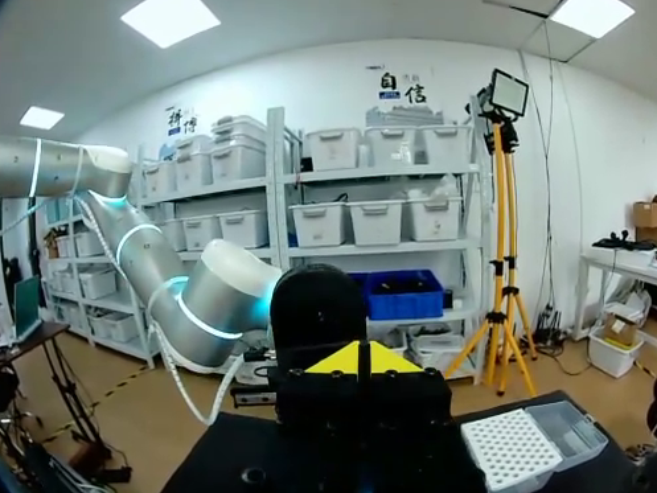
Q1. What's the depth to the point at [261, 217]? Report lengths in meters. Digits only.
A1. 1.70

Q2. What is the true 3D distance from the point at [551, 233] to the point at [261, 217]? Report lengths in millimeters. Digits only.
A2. 2266

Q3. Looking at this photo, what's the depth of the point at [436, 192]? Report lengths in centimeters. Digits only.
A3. 122

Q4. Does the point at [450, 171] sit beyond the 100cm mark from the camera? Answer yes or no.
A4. yes

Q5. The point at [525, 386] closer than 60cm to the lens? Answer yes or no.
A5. no

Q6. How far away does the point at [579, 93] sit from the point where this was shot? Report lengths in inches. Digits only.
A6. 61

